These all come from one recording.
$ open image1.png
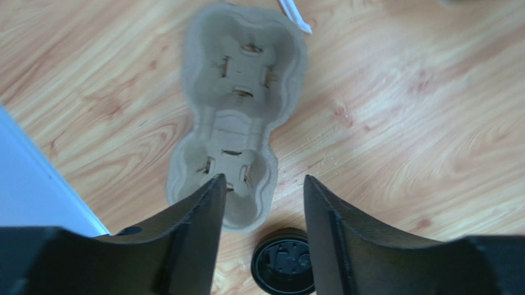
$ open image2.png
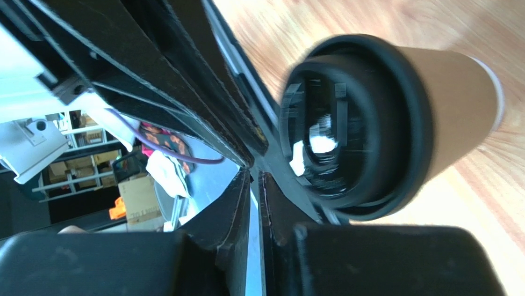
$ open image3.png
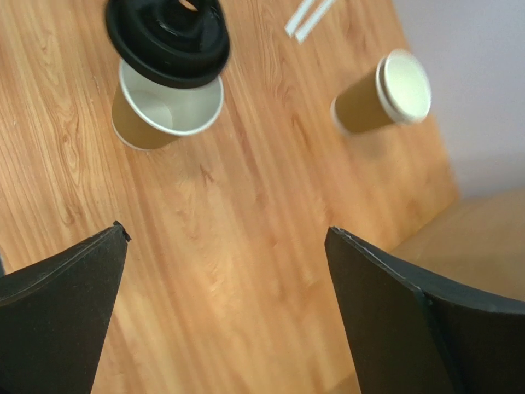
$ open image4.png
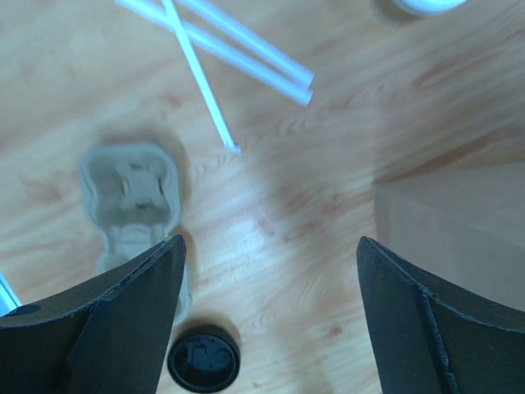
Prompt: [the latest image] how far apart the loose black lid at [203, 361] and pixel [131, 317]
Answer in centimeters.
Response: 41 centimetres

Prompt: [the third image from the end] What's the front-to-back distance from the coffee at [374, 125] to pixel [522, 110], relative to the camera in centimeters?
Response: Close to 5 centimetres.

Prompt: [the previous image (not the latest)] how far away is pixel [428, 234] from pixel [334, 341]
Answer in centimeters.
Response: Just about 22 centimetres.

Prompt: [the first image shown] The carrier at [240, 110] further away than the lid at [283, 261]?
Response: No.

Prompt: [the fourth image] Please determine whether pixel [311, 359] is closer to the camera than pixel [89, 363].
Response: No.

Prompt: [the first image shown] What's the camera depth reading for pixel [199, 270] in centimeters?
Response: Its depth is about 9 centimetres.

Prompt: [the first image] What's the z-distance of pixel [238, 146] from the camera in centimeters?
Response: It's 25 centimetres away.

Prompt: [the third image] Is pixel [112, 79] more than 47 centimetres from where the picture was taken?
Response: No.

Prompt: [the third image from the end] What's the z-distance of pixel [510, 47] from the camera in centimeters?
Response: Somewhere near 16 centimetres.

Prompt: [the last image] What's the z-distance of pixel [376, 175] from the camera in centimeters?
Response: Its depth is about 43 centimetres.

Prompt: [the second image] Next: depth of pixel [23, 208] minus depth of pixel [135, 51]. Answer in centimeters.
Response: It's 392 centimetres farther away.

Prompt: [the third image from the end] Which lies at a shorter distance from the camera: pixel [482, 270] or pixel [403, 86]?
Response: That's pixel [482, 270].

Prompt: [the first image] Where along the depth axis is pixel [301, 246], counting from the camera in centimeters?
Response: 31 centimetres from the camera.

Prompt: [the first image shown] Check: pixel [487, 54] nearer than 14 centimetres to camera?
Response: No.

